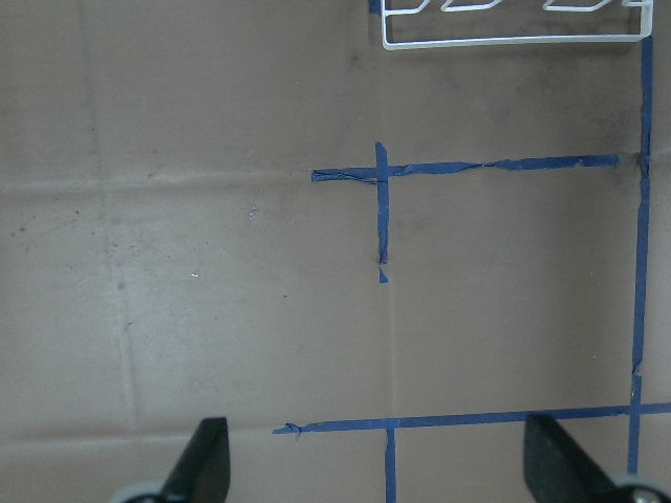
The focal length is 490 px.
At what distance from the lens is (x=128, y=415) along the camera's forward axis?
1.535 feet

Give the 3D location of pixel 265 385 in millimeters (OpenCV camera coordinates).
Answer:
(-69, 127, 465)

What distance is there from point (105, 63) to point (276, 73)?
0.15 metres

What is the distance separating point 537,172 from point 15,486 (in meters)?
0.58

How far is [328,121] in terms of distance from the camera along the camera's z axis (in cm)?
43.1

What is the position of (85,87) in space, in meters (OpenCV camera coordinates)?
(-0.220, -0.143, 0.425)

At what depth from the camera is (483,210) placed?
17.47 inches

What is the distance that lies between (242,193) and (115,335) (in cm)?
18.0

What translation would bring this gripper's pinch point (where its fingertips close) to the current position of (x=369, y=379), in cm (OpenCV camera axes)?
(1.9, 6.5, 30.5)

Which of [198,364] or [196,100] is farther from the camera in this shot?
[198,364]

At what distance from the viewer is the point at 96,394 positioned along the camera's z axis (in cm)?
46.5

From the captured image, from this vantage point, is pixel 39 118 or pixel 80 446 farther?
pixel 80 446

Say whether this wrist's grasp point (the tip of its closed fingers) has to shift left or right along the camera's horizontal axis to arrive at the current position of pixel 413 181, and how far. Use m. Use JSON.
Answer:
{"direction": "right", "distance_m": 0.057}

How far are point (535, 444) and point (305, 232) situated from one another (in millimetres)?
327

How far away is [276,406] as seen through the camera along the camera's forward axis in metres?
0.47

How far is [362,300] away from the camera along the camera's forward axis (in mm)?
454

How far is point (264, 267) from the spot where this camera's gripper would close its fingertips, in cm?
30.3

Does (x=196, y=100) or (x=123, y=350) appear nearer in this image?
(x=196, y=100)

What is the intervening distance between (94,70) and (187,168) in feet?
0.37

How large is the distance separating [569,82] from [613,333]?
0.24 m

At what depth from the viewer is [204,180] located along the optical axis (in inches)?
17.22

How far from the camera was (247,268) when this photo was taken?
449mm

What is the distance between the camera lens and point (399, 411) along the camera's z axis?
0.47 m

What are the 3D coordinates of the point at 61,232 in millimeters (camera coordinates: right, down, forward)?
(-251, -18, 442)

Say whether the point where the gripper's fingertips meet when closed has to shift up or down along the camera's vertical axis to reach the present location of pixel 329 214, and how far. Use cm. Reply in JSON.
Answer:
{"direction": "up", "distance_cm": 9.2}
